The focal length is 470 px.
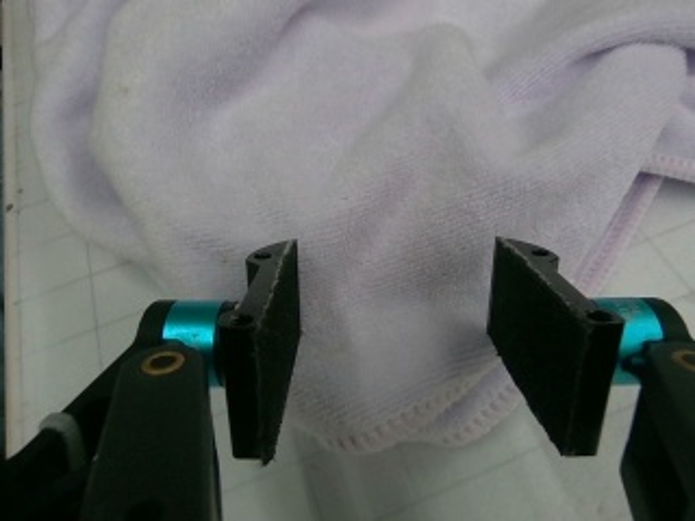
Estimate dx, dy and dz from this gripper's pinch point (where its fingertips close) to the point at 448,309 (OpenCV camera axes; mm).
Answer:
(17, 6, 7)

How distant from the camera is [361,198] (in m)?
0.137

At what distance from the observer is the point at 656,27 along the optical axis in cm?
15.0

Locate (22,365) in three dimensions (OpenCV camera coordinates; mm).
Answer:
(-94, 31, 136)

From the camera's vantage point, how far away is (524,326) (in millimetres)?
86

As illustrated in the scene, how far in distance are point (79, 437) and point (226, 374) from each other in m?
0.021

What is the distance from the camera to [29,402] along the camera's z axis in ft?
0.427

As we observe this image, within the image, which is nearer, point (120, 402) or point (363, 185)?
point (120, 402)

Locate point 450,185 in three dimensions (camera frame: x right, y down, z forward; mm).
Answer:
(29, -21, 131)

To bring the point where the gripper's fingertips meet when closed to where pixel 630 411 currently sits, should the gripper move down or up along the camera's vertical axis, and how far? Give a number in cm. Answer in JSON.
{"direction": "down", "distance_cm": 2.7}

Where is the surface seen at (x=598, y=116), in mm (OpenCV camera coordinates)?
(74, -43, 139)

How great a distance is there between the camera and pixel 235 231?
0.405 ft

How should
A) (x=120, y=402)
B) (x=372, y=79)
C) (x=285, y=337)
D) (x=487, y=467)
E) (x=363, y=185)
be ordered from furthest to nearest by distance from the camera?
(x=372, y=79) → (x=363, y=185) → (x=487, y=467) → (x=285, y=337) → (x=120, y=402)

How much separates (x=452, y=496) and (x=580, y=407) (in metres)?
0.053

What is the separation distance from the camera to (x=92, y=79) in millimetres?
171

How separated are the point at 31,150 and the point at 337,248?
0.136m

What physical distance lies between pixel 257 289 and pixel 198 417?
2.8 centimetres

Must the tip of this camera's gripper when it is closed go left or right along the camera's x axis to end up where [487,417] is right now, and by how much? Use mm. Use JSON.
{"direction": "right", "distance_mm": 27}

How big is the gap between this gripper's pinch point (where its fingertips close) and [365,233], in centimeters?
2.4

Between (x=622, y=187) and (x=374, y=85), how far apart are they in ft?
0.277

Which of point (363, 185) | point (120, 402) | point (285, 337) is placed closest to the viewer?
point (120, 402)

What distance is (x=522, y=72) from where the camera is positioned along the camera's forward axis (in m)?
0.156

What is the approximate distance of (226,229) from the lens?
12.3 cm

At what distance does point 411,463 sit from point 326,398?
2.6cm

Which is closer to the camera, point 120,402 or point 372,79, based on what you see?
point 120,402

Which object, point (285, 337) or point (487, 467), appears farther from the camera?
point (487, 467)

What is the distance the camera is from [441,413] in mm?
120
